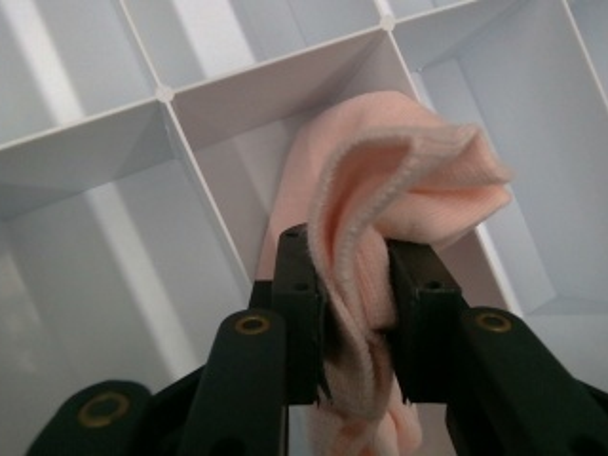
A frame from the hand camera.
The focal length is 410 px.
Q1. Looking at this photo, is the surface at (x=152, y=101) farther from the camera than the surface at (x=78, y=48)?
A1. No.

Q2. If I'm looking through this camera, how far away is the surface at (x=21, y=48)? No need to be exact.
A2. I'd estimate 13 cm.

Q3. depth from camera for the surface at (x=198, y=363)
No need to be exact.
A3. Roughly 14 cm.

